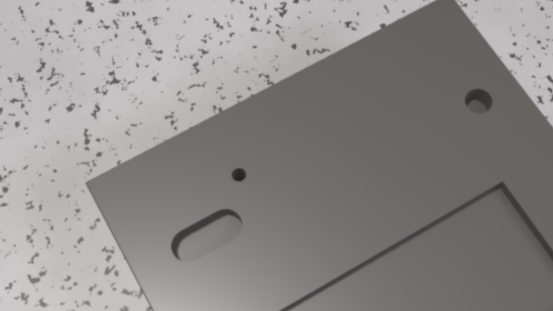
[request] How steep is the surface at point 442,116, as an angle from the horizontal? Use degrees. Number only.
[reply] 0
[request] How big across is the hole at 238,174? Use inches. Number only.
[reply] 0.2
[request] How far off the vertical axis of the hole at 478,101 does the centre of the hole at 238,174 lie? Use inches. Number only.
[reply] 3.5
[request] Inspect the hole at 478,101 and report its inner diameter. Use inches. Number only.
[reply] 0.4
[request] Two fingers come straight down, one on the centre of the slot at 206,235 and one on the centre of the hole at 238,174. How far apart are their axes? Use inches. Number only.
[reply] 1.0
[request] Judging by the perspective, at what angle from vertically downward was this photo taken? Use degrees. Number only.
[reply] 23
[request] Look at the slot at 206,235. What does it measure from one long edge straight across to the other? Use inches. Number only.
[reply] 0.5
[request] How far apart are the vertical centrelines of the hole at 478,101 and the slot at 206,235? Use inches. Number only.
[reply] 4.2
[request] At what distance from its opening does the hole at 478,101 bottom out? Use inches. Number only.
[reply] 0.3
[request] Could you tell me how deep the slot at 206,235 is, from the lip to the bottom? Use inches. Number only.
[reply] 0.3
